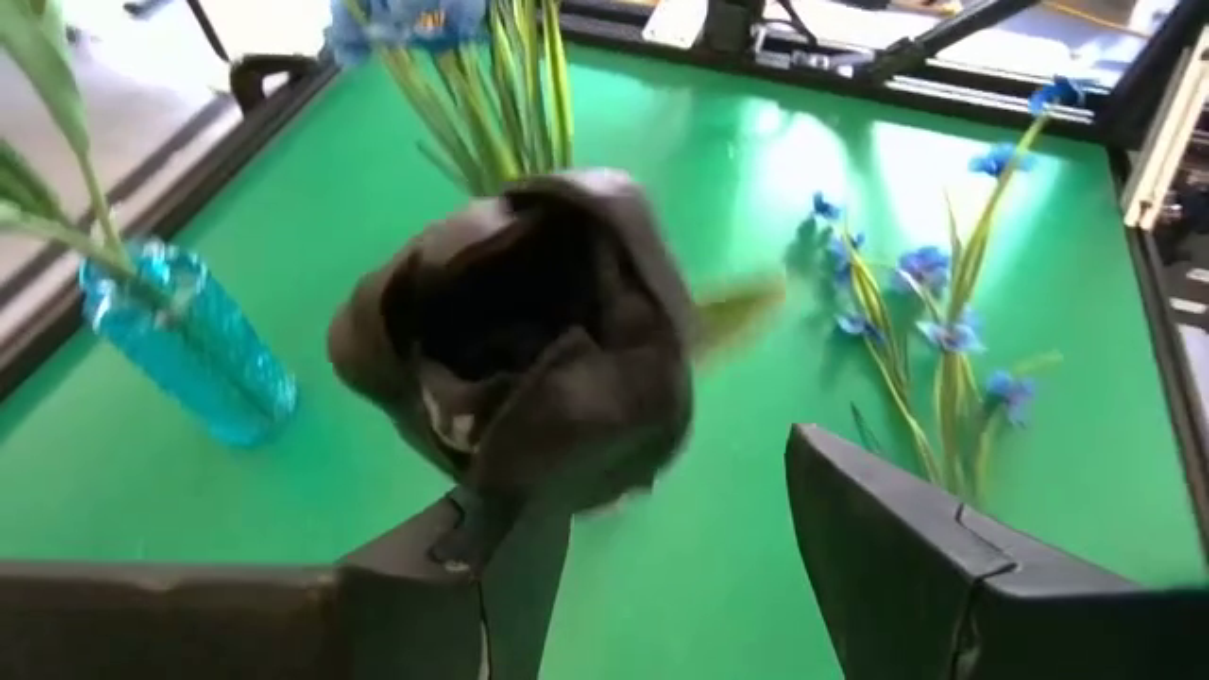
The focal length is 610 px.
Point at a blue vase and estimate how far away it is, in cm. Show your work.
Position in the image: (165, 314)
Edges: (152, 378), (226, 295)
Apparent span = sqrt((226 - 152)**2 + (378 - 295)**2) = 111 px
True span ~ 5.7 cm
Depth = focal length * true span / apparent span = 610 * 5.7 / 111 = 31.3 cm
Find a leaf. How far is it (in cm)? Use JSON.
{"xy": [48, 72], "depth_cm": 23.9}
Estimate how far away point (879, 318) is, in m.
0.452
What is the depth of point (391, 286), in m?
0.075
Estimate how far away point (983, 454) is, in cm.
38.9
